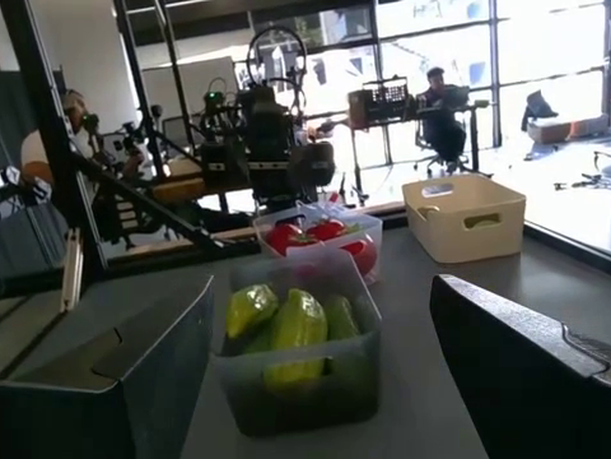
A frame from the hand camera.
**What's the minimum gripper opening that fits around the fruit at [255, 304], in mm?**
38 mm

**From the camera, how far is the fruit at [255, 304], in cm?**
39.5 cm

